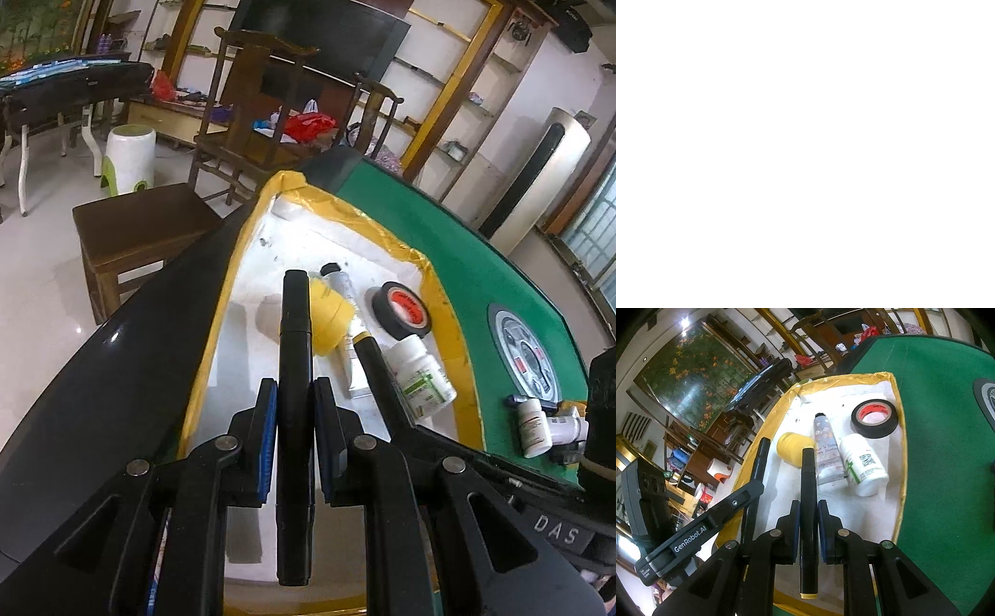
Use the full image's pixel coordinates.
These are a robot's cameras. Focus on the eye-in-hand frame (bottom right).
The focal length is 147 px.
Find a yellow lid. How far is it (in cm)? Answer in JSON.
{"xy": [794, 450], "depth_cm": 17.1}
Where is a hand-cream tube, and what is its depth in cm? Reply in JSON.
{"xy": [827, 447], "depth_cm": 16.3}
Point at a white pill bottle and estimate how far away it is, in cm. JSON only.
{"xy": [862, 464], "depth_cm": 11.3}
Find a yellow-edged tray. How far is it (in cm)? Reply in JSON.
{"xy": [901, 440], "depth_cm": 13.0}
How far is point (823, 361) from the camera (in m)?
1.610
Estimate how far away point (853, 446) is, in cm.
12.7
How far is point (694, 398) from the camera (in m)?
1.771
